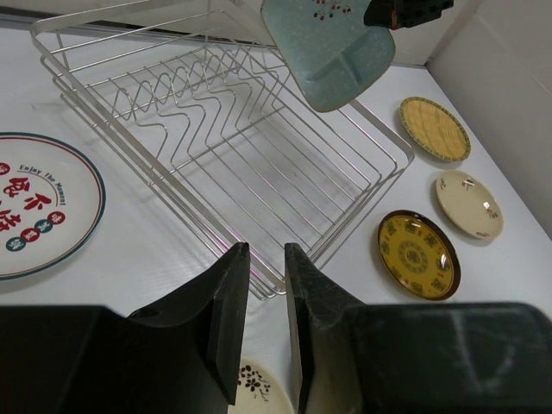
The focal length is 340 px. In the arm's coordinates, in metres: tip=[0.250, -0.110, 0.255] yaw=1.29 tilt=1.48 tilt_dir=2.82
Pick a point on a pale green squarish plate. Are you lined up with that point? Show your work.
Pale green squarish plate: at (334, 55)
Going straight down, the gripper lands at: (191, 354)
Offset right in the picture ≈ 0.123 m
Offset up in the picture ≈ 0.359 m
Picture right, in the arm's axes = (cos(yaw), sin(yaw)) = (cos(1.29), sin(1.29)) = (0.277, 0.961)
Picture up, in the arm's axes = (-sin(yaw), cos(yaw)) = (-0.961, 0.277)
Move = offset right × picture right + offset up × picture up = 0.123 × (0.277, 0.961) + 0.359 × (-0.961, 0.277) = (-0.311, 0.218) m
Target = tip + move = (0.250, -0.110) + (-0.311, 0.218) = (-0.061, 0.108) m
Distance to move = √((-0.311)² + 0.218²) = 0.380 m
Lined up (within 0.02 m)? 0.380 ≥ 0.02, so no
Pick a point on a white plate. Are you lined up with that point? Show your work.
White plate: at (53, 190)
Going straight down, the gripper lands at: (191, 354)
Offset right in the picture ≈ -0.178 m
Offset up in the picture ≈ 0.164 m
Picture right, in the arm's axes = (cos(yaw), sin(yaw)) = (cos(1.29), sin(1.29)) = (0.277, 0.961)
Picture up, in the arm's axes = (-sin(yaw), cos(yaw)) = (-0.961, 0.277)
Move = offset right × picture right + offset up × picture up = -0.178 × (0.277, 0.961) + 0.164 × (-0.961, 0.277) = (-0.207, -0.126) m
Target = tip + move = (0.250, -0.110) + (-0.207, -0.126) = (0.043, -0.236) m
Distance to move = √((-0.207)² + (-0.126)²) = 0.242 m
Lined up (within 0.02 m)? 0.242 ≥ 0.02, so no
